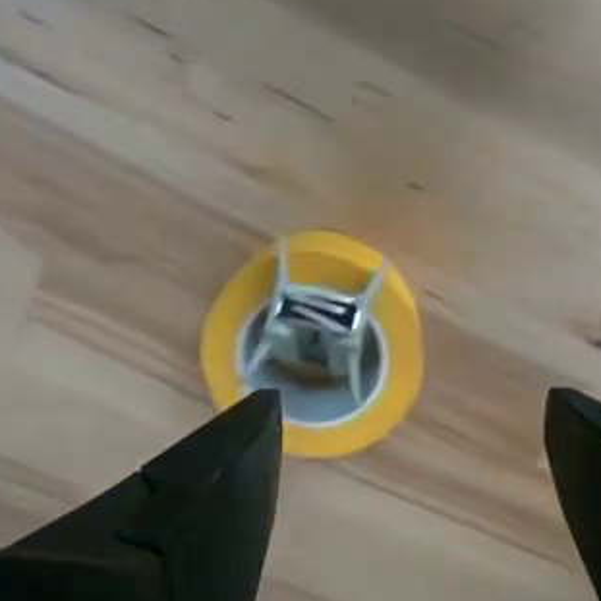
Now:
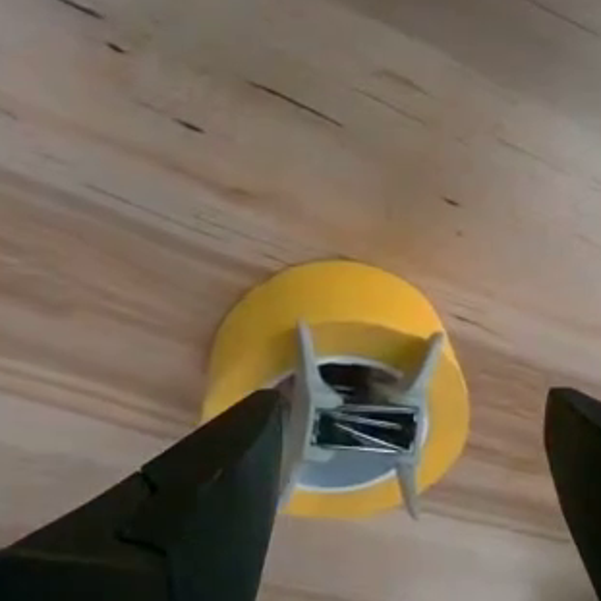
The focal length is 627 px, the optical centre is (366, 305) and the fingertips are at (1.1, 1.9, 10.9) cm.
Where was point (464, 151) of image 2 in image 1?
[426, 146]
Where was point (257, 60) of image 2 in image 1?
[274, 71]
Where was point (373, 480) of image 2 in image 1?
[340, 418]
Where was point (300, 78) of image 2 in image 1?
[302, 84]
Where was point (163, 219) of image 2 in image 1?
[196, 188]
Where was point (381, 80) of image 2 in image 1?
[364, 89]
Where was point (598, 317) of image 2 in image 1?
[551, 304]
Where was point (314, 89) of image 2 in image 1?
[312, 93]
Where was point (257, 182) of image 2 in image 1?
[269, 162]
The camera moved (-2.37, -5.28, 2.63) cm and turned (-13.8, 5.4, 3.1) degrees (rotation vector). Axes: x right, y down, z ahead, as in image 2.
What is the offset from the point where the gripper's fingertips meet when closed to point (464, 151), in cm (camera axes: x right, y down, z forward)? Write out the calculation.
Same point in image 1: (426, 146)
Lens distortion: small
With the camera's turn undone = (426, 146) rotated by (13.8, -5.4, -3.1) degrees = (356, -30)
Disparity in y = -30 - 151 = -181 px
Pixels from centre = -30 - 305 = -335 px
Depth = (focal length * move down - pixels from centre * move ahead) / disparity = (627 * (-5.28) - (-335) * 2.63) / (-181) = (-3310.56 - (-881.05)) / (-181) = -2429.51 / (-181) = 13.4 cm
Right of the camera = (x - centre x) * depth / focal length = (464 - 366) * 13.4 / 627 = 2.1 cm
Down from the camera = (y - centre y) * depth / focal length = (151 - 305) * 13.4 / 627 = -3.3 cm
From the fingertips = (right, down, depth) - fingertips = (2.1, -3.3, 13.4) - (1.1, 1.9, 10.9) = (1.0, -5.2, 2.5) cm
Between the fingers? no
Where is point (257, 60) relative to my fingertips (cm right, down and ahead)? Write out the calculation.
Same point in image 1: (274, 71)
Lens distortion: small
With the camera's turn undone = (274, 71) rotated by (13.8, -5.4, -3.1) degrees = (176, -122)
Disparity in y = -122 - 60 = -182 px
Pixels from centre = -122 - 305 = -427 px
Depth = (focal length * move down - pixels from centre * move ahead) / disparity = (627 * (-5.28) - (-427) * 2.63) / (-182) = (-3310.56 - (-1123.01)) / (-182) = -2187.55 / (-182) = 12.0 cm
Right of the camera = (x - centre x) * depth / focal length = (257 - 366) * 12.0 / 627 = -2.1 cm
Down from the camera = (y - centre y) * depth / focal length = (60 - 305) * 12.0 / 627 = -4.7 cm
From the fingertips = (right, down, depth) - fingertips = (-2.1, -4.7, 12.0) - (1.1, 1.9, 10.9) = (-3.2, -6.6, 1.1) cm
Between the fingers? no
